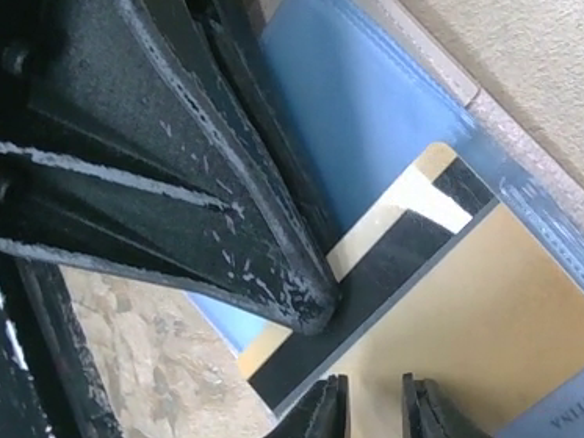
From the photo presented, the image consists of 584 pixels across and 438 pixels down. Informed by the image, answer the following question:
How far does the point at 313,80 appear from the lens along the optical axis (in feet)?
0.520

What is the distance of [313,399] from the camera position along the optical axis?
12.2 cm

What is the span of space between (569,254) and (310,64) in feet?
0.236

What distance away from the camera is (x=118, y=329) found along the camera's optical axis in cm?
23.7

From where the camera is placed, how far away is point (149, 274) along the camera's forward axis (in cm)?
15.3

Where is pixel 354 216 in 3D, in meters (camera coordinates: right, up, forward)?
(0.015, 0.001, 0.159)

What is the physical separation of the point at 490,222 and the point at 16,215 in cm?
9.8

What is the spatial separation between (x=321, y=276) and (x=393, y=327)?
2.0 centimetres

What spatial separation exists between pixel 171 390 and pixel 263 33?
0.122 meters

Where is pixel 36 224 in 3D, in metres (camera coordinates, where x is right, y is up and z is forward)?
(-0.053, -0.001, 0.151)

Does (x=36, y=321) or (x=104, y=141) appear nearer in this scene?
(x=104, y=141)

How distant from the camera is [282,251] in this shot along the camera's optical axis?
0.148 meters

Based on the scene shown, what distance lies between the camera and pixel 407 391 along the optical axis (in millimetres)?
137

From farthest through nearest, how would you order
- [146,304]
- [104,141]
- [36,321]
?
[36,321] > [146,304] > [104,141]

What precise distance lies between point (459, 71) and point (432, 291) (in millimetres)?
50

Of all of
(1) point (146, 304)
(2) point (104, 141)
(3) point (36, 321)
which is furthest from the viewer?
(3) point (36, 321)

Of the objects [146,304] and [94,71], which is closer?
[94,71]

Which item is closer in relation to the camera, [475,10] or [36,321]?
[475,10]

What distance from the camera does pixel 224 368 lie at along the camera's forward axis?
21.0 centimetres

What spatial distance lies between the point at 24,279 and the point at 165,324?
7.3 cm

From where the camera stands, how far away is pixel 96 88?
138 mm

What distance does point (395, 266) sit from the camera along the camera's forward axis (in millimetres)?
150

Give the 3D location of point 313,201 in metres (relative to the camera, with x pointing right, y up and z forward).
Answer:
(0.005, 0.004, 0.153)
